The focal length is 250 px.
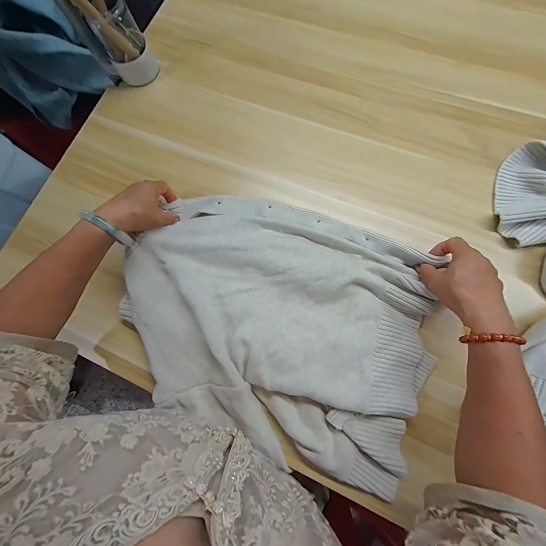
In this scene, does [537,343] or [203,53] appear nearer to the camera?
[537,343]

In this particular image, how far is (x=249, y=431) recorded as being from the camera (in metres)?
0.348

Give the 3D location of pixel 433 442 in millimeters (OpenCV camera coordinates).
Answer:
(237, 249, 365)

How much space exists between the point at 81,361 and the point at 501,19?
167.8 cm

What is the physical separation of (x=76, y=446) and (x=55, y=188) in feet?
1.590

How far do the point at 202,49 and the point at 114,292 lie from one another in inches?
20.65

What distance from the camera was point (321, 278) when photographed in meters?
0.365

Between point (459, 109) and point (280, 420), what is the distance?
0.634 metres

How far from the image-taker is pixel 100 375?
3.608ft

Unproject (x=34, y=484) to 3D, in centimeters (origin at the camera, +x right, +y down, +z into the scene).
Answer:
(-18.2, 16.1, 18.9)

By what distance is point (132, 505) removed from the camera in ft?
0.647

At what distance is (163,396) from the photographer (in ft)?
1.214

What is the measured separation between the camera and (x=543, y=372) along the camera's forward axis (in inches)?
12.62

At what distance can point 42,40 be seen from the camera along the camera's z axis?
59.9 cm

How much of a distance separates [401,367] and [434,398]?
0.239ft

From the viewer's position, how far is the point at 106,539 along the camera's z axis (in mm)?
172

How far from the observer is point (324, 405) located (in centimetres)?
34.4

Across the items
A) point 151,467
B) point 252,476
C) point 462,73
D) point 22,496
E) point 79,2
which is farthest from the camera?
point 462,73

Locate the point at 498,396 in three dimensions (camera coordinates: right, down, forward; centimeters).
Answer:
(23.1, 12.7, 25.5)

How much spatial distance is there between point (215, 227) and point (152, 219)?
0.303 ft

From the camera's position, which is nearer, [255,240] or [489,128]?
[255,240]

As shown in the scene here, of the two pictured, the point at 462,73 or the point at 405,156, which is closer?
the point at 405,156

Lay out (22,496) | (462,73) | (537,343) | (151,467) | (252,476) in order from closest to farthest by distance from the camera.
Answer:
(22,496) < (151,467) < (252,476) < (537,343) < (462,73)
